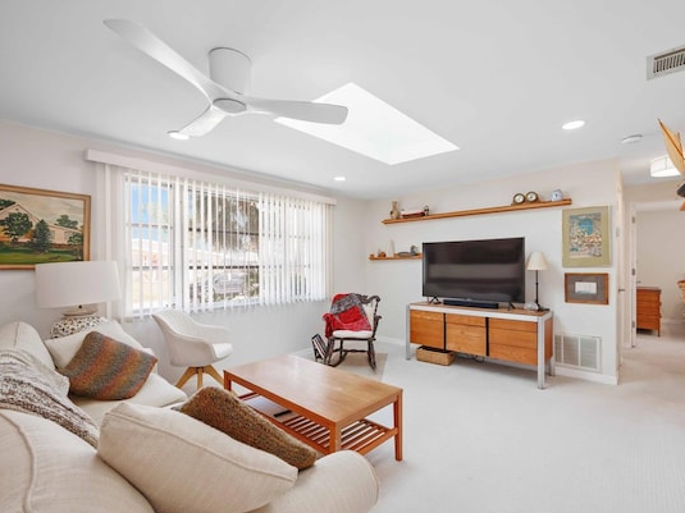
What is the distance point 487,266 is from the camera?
3986mm

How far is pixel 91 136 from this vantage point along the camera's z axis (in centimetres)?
291

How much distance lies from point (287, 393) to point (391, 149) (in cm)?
269

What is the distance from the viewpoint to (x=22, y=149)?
2.66 meters

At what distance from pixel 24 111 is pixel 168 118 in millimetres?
982

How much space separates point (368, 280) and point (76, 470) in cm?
506

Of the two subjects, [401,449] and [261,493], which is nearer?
[261,493]

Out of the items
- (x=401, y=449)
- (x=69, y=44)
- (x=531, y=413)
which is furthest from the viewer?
(x=531, y=413)

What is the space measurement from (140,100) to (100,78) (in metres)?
0.27

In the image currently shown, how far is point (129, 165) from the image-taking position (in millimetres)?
3110

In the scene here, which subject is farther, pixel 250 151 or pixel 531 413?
pixel 250 151

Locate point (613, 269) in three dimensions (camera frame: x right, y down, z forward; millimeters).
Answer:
(2786, 131, 3371)

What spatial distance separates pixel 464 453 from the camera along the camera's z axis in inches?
85.8

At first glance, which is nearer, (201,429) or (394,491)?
(201,429)

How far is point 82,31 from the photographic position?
63.4 inches

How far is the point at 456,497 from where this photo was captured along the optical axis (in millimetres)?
1776

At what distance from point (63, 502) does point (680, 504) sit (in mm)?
2628

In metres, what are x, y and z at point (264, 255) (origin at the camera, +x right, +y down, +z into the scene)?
(-0.98, -0.02, 4.23)

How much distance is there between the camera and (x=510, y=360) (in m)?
3.53

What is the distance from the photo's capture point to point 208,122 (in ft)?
6.73

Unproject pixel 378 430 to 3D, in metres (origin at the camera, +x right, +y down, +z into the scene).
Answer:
(0.24, 1.17, 2.23)

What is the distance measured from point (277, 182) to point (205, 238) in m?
1.21

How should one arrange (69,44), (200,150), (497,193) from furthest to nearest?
(497,193)
(200,150)
(69,44)
